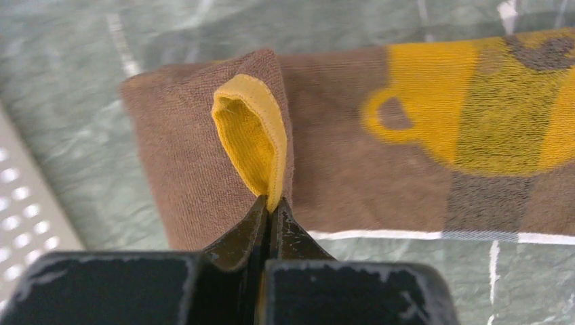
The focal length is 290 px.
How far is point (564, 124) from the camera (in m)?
0.161
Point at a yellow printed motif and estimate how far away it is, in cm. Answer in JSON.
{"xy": [484, 91], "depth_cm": 15.8}
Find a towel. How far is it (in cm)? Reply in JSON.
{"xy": [408, 138], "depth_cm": 17.6}
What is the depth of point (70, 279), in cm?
3.2
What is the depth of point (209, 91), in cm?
16.2
